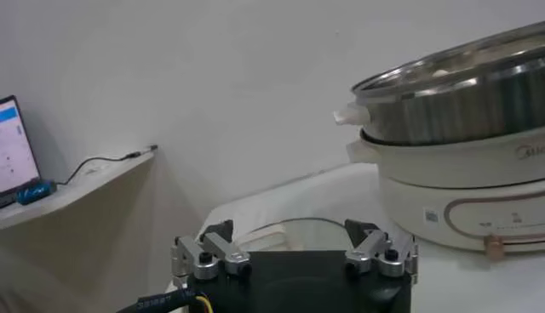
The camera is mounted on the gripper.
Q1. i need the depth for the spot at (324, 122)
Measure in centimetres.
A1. 72.7

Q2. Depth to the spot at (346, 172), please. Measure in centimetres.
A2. 70.9

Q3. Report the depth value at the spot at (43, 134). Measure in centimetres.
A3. 79.9

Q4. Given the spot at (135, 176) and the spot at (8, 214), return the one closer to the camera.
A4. spot at (8, 214)

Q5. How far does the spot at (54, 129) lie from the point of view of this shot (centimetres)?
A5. 79.1

